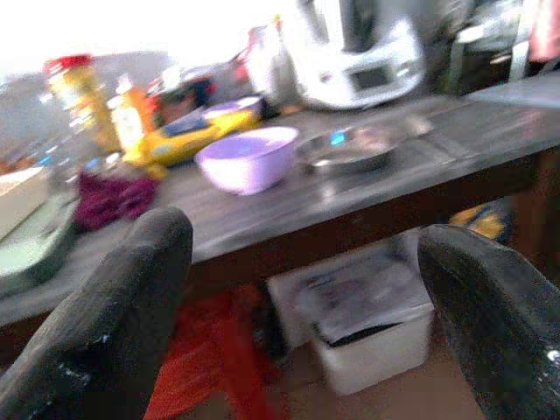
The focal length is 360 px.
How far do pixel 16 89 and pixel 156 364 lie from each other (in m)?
0.996

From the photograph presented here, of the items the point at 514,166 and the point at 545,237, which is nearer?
the point at 514,166

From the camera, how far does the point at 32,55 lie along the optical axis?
832 mm

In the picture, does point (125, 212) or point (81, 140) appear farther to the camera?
point (81, 140)

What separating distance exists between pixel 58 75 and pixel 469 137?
2.839ft

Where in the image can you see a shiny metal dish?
(346, 149)

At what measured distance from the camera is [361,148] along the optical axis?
1.811ft

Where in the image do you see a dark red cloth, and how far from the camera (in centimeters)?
(109, 195), 52.3 centimeters

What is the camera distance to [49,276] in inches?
15.79

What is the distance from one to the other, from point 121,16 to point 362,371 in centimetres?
109.6

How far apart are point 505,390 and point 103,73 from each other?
1036mm

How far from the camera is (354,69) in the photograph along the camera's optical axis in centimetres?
80.7

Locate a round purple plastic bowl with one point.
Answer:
(247, 157)

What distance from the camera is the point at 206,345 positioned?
0.632 m

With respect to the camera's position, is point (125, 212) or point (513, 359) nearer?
point (513, 359)

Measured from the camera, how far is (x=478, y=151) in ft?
1.563

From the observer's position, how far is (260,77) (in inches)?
36.95

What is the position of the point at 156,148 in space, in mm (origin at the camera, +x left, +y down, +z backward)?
(234, -111, -654)

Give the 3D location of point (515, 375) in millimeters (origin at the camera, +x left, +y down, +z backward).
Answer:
(-42, 30, -62)

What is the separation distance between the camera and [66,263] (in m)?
0.425
